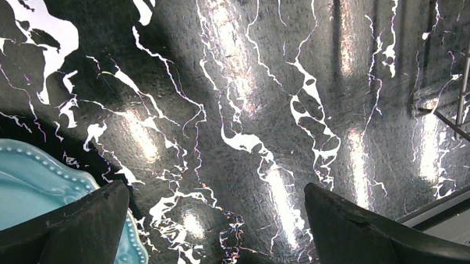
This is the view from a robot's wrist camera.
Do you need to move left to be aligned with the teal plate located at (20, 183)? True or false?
true
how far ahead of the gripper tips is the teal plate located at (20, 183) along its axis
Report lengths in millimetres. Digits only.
20
